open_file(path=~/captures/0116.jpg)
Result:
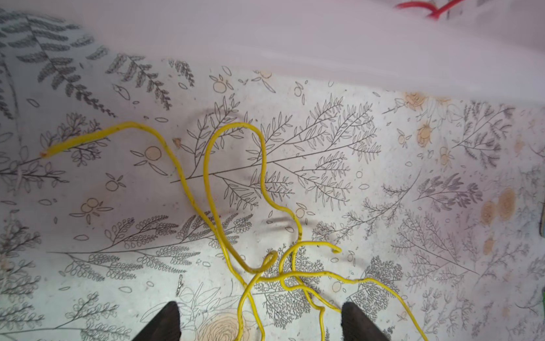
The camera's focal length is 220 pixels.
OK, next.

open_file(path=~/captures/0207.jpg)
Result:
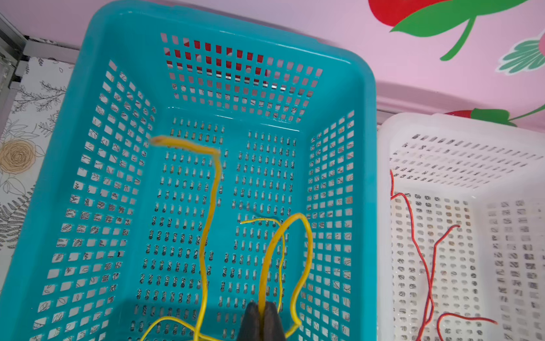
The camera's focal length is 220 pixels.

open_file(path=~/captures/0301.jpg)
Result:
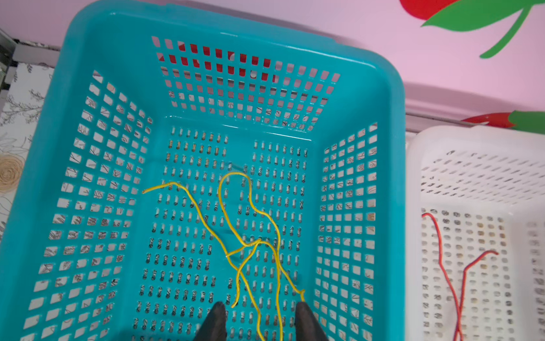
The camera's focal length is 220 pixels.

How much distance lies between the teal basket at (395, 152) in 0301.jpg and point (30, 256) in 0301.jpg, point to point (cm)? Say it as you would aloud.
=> twenty-six centimetres
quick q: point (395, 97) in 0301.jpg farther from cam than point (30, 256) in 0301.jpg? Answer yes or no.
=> yes
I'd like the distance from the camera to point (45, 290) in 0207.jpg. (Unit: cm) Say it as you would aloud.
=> fifteen centimetres
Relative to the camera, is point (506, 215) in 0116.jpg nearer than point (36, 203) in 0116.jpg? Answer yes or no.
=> no
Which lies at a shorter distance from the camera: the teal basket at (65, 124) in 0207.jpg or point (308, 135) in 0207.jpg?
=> the teal basket at (65, 124) in 0207.jpg
